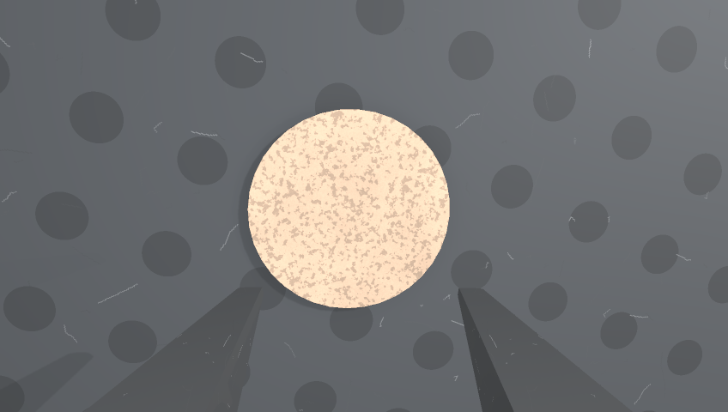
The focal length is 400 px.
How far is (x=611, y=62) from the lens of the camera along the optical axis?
8.28 inches

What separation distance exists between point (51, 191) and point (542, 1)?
0.260 metres

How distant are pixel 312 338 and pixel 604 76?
0.691ft

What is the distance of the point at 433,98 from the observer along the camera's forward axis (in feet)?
0.666

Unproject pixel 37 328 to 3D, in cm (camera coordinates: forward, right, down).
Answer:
(20.0, -16.5, 6.2)

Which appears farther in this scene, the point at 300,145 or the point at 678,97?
the point at 678,97

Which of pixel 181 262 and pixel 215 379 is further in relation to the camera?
pixel 181 262

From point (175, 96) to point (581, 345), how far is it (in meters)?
0.263

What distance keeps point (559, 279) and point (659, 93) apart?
115 mm

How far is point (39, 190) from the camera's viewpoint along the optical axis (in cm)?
19.0

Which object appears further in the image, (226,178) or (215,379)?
(226,178)

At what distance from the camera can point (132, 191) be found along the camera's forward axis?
0.638 ft

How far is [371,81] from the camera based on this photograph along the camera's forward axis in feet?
0.651

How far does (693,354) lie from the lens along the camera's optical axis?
0.811 feet

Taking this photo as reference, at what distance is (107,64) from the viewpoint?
18.4cm

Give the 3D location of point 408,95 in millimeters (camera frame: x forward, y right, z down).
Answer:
(201, 22, -56)

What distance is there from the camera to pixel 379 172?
202 mm
